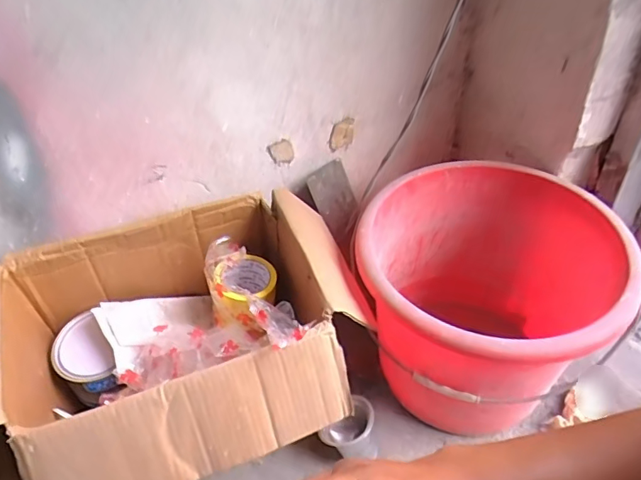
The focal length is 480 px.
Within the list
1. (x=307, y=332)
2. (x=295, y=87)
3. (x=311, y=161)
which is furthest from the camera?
(x=311, y=161)

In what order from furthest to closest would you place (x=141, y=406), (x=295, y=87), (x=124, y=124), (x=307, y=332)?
(x=295, y=87) > (x=124, y=124) > (x=307, y=332) > (x=141, y=406)

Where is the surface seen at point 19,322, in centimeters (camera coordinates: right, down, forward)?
(-44.7, 12.3, 68.8)

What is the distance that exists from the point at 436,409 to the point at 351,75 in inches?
23.07

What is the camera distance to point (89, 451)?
507mm

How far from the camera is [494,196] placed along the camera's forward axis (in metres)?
0.839

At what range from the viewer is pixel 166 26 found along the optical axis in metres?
0.615

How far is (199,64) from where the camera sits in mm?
660

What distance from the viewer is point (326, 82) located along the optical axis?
79.2cm

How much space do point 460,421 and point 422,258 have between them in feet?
0.976

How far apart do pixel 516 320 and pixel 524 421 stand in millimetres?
211

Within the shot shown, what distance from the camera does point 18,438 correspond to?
49.1 cm

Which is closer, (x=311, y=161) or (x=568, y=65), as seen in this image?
(x=568, y=65)

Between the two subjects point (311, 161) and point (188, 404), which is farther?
point (311, 161)

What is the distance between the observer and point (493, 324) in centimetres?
102.2

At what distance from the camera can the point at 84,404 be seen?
0.725 m

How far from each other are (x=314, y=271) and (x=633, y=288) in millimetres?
400

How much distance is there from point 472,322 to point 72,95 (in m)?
0.846

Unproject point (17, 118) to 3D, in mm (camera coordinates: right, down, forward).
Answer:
(-394, -158, 603)

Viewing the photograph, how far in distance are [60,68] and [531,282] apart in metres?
0.854

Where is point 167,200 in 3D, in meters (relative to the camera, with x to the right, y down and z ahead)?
(-0.248, -0.065, 0.769)

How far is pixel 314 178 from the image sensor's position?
0.850 meters

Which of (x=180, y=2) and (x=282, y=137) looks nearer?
(x=180, y=2)
